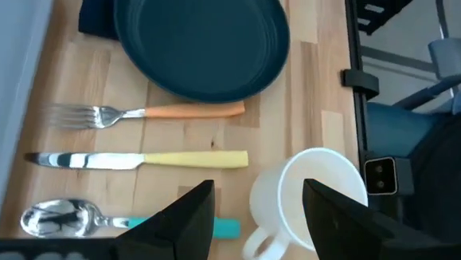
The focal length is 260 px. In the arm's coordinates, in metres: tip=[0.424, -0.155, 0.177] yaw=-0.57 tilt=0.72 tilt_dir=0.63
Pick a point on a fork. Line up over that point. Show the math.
Fork: pixel (154, 113)
Spot straight below the gripper: (198, 214)
Offset right in the picture ≈ -0.053 m
Offset up in the picture ≈ 0.104 m
Picture right, in the arm's axes = (cos(yaw), sin(yaw)) = (cos(-0.57), sin(-0.57)) = (0.842, -0.540)
Picture up, in the arm's axes = (-sin(yaw), cos(yaw)) = (0.540, 0.842)
Move = offset right × picture right + offset up × picture up = -0.053 × (0.842, -0.540) + 0.104 × (0.540, 0.842) = (0.012, 0.116) m
Target = tip + move = (0.424, -0.155) + (0.012, 0.116) = (0.436, -0.039) m
Length of the move = √(0.012² + 0.116²) = 0.117 m
Lined up already (within 0.02 m)? 0.117 ≥ 0.02, so no
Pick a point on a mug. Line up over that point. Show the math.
Mug: pixel (291, 195)
Spot straight below the gripper: (198, 214)
Offset right in the picture ≈ 0.107 m
Offset up in the picture ≈ 0.021 m
Picture right, in the arm's axes = (cos(yaw), sin(yaw)) = (cos(-0.57), sin(-0.57)) = (0.842, -0.540)
Picture up, in the arm's axes = (-sin(yaw), cos(yaw)) = (0.540, 0.842)
Move = offset right × picture right + offset up × picture up = 0.107 × (0.842, -0.540) + 0.021 × (0.540, 0.842) = (0.101, -0.040) m
Target = tip + move = (0.424, -0.155) + (0.101, -0.040) = (0.525, -0.195) m
Length of the move = √(0.101² + (-0.040)²) = 0.109 m
Lined up already (within 0.02 m)? 0.109 ≥ 0.02, so no
